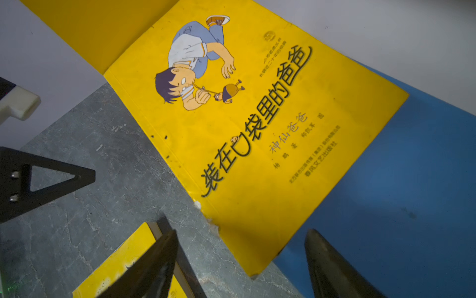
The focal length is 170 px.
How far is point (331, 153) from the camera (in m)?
0.103
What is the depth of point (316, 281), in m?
0.082
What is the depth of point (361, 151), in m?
0.100
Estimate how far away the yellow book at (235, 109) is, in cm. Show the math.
Actual size ≈ 14.1 cm
Opposite edges: (178, 178), (302, 30)
Size in pixels = √((302 - 178)² + (178 - 30)²) = 193 px
Distance from the camera = focal length × actual size / size in pixels = 170 × 14.1 / 193 = 12.4 cm
